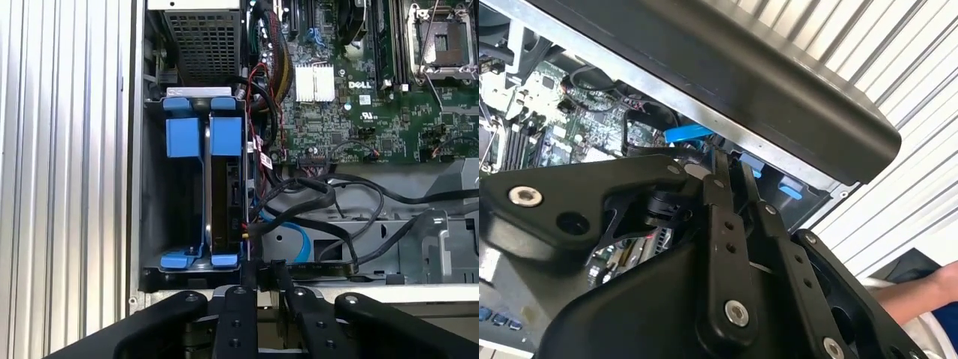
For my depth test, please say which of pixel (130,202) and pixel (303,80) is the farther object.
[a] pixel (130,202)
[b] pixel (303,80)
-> [b] pixel (303,80)
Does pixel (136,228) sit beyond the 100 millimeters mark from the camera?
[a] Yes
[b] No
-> [a] Yes
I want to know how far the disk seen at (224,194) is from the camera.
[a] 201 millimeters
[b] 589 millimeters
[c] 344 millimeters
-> [a] 201 millimeters
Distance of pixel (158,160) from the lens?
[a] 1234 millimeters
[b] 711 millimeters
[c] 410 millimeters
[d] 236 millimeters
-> [d] 236 millimeters
